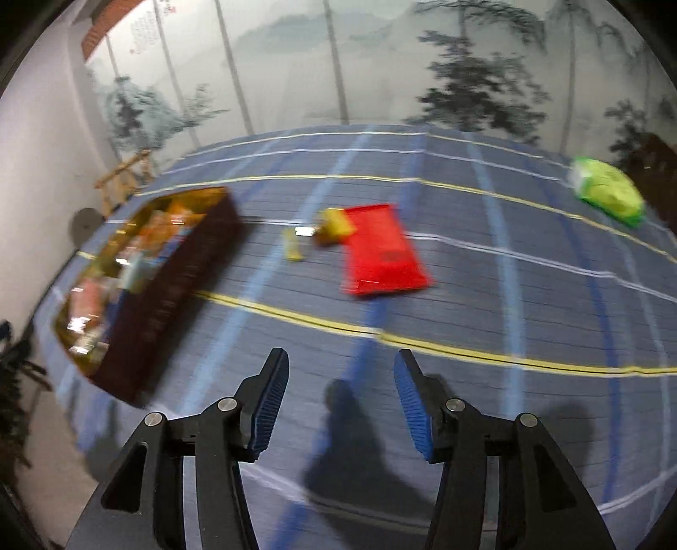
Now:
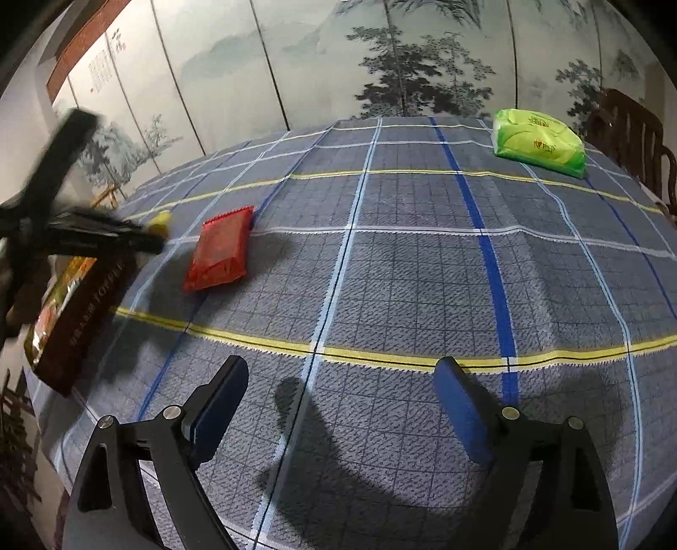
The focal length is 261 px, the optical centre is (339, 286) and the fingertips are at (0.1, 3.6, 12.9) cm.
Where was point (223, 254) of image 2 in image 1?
[394, 256]
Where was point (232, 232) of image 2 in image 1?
[388, 231]
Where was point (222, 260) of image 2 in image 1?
[400, 264]
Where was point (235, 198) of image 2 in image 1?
[354, 188]
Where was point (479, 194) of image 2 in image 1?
[578, 237]
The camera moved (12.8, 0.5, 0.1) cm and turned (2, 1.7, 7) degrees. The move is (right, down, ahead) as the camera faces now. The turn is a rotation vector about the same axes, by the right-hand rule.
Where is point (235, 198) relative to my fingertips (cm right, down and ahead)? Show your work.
In image 1: (354, 188)
Lens distortion: too large to triangulate
Depth by eye ~ 30.4 cm
Right of the camera ~ -13.5 cm
Down from the camera ~ -11.4 cm
From the fingertips = (right, down, depth) - fingertips = (-13.5, -11.4, 30.4) - (0.1, 3.6, 12.9) = (-13.6, -15.0, 17.5) cm
Is that point where the fingertips would close? no
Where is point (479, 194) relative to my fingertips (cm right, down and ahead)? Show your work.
In image 1: (578, 237)
Lens distortion: too large to triangulate
Depth by eye ~ 20.9 cm
Right of the camera ~ 13.2 cm
Down from the camera ~ -8.7 cm
From the fingertips = (right, down, depth) - fingertips = (13.2, -8.7, 20.9) - (0.1, 3.6, 12.9) = (13.1, -12.3, 8.0) cm
Is that point where the fingertips would close? no
